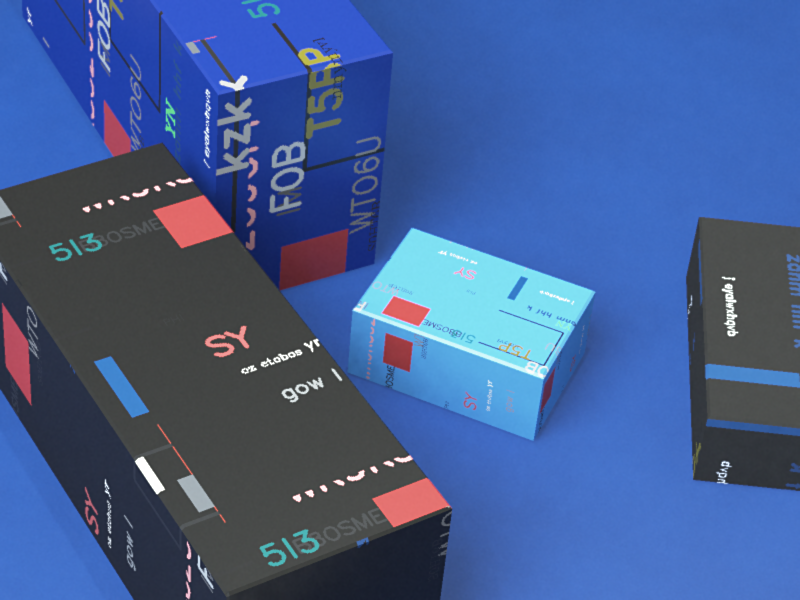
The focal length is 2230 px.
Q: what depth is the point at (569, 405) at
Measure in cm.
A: 71.4 cm
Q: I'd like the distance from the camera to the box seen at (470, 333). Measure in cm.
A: 69.3 cm
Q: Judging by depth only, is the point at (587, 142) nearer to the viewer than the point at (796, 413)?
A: nope
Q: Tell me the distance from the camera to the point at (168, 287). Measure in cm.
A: 65.2 cm
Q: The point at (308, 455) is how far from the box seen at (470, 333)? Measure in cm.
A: 10.5 cm
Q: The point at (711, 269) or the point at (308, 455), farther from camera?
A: the point at (711, 269)
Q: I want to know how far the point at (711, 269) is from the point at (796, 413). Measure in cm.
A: 6.8 cm
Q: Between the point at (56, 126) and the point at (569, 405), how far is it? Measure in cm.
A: 22.0 cm
